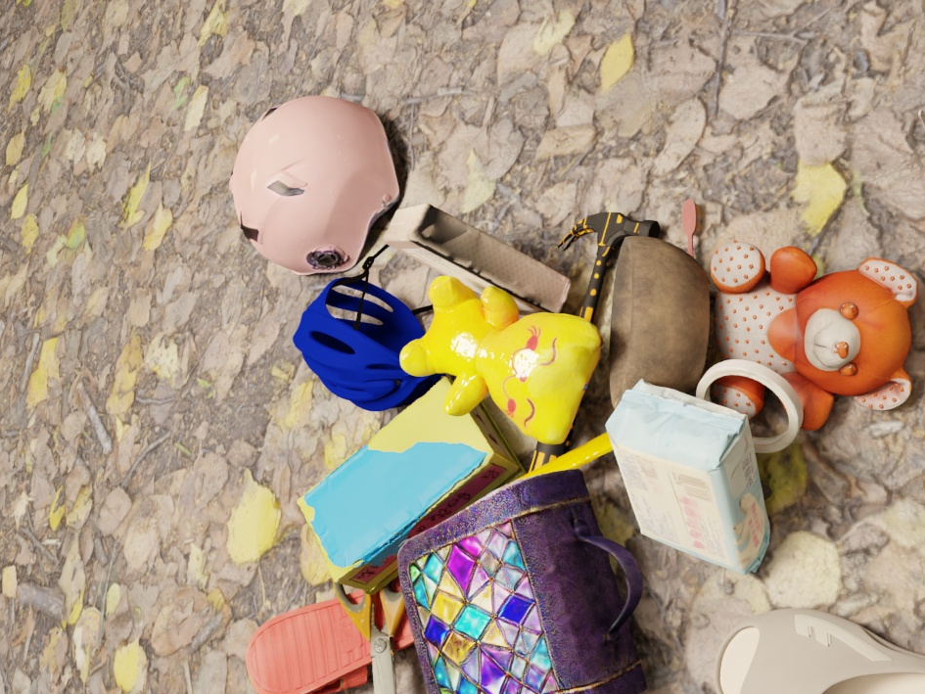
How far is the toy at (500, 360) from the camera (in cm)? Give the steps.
Endpoints: (402, 347), (578, 410)
True span ~ 18.7 cm
Apparent span = sqrt((578 - 402)**2 + (410 - 347)**2) = 187 px
Focal length ~ 900 px
Depth = focal length * true span / apparent span = 900 * 18.7 / 187 = 90.0 cm
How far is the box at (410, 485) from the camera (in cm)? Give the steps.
Endpoints: (323, 555), (490, 415)
True span ~ 23.4 cm
Apparent span = sqrt((490 - 323)**2 + (555 - 415)**2) = 218 px
Depth = focal length * true span / apparent span = 900 * 23.4 / 218 = 96.6 cm
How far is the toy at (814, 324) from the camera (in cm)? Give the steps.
Endpoints: (717, 336), (912, 336)
True span ~ 16.6 cm
Apparent span = 912 - 717 = 195 px
Depth = focal length * true span / apparent span = 900 * 16.6 / 195 = 76.6 cm
